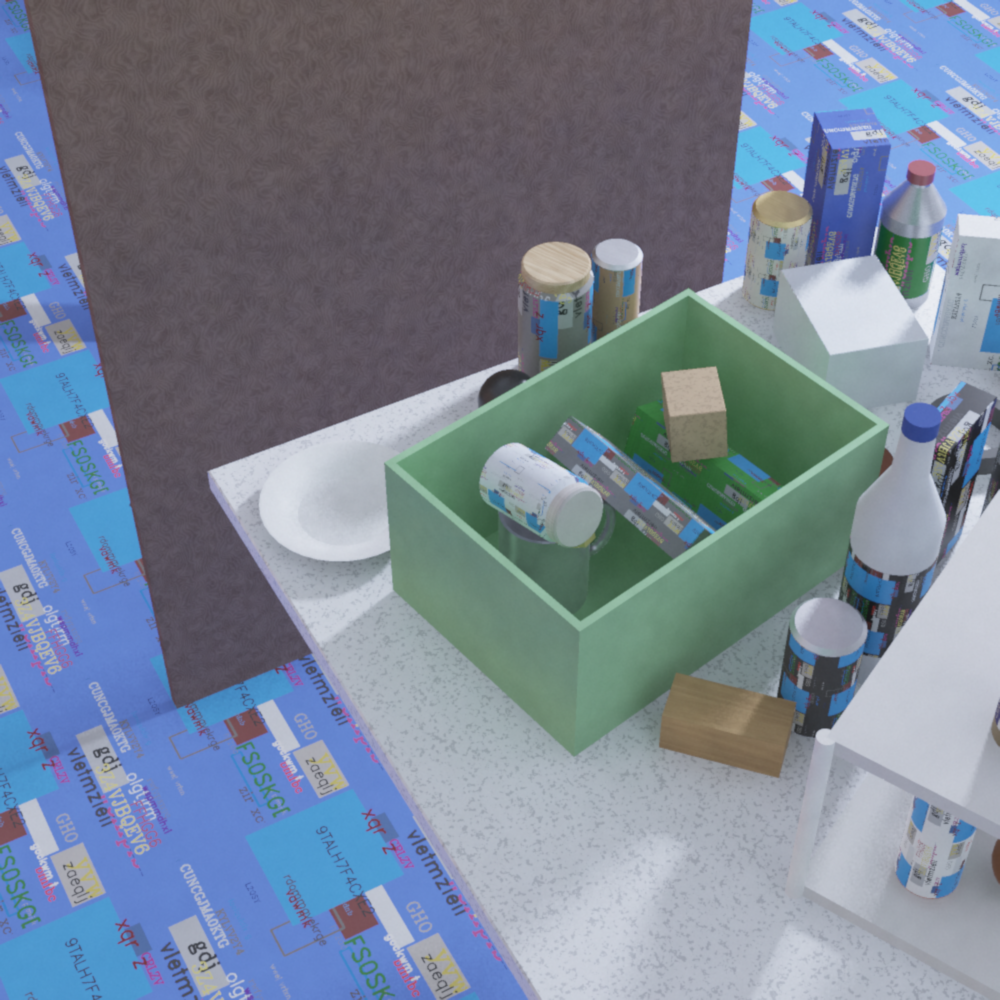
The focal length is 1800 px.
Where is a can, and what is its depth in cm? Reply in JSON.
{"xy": [774, 244], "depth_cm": 195.0}
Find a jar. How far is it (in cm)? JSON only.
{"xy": [553, 305], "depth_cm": 182.5}
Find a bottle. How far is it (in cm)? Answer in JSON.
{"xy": [895, 538], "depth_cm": 150.7}
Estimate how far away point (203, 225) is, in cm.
204.4
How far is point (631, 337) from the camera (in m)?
1.74
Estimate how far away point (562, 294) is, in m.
1.82
